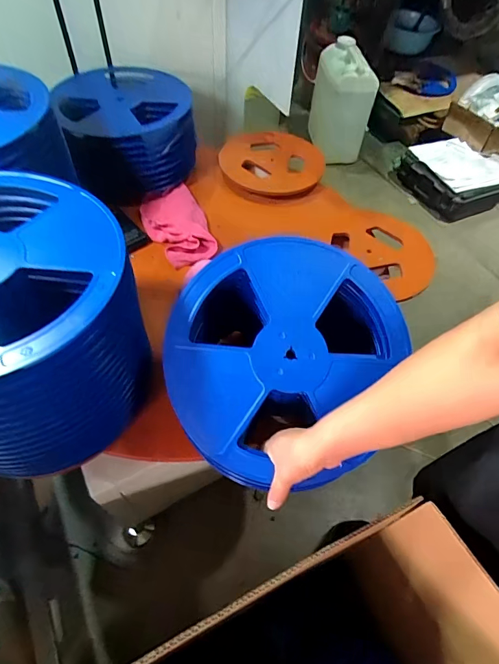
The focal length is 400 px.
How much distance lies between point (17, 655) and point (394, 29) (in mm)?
2724

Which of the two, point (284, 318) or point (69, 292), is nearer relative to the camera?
point (69, 292)

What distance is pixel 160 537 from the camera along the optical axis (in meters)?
0.976

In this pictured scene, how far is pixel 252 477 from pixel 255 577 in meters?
0.576

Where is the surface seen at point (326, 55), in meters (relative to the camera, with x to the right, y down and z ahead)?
(0.317, -1.142, 1.658)

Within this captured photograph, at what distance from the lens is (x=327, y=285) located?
0.558 m

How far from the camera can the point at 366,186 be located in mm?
1793

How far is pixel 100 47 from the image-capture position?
1062 mm

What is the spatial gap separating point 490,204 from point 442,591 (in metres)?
1.549

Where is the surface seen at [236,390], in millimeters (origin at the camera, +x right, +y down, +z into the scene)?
(-16, 76, 522)

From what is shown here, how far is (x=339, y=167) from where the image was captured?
1.839m

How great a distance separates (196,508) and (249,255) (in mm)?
751

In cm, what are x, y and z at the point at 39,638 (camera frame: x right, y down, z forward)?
(-41.7, 60.9, 79.5)

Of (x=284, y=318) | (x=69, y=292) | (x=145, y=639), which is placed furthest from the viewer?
(x=145, y=639)

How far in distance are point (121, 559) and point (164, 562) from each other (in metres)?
0.101

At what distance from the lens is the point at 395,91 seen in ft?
6.023

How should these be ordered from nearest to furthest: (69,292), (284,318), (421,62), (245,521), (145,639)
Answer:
(69,292) → (284,318) → (145,639) → (245,521) → (421,62)

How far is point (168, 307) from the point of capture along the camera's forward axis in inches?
34.29

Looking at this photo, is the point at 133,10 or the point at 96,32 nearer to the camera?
the point at 96,32

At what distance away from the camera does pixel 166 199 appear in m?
0.948

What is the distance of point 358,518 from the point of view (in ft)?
3.362

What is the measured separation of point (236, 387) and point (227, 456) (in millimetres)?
87
